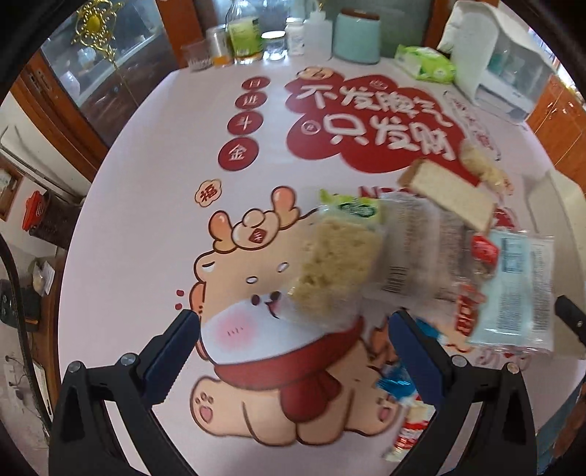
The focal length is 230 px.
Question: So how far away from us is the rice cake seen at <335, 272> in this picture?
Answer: around 17 cm

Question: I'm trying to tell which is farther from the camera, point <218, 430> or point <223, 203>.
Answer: point <223, 203>

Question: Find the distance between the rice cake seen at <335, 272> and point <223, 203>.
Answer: around 14 cm

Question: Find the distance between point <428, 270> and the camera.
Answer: around 16 cm

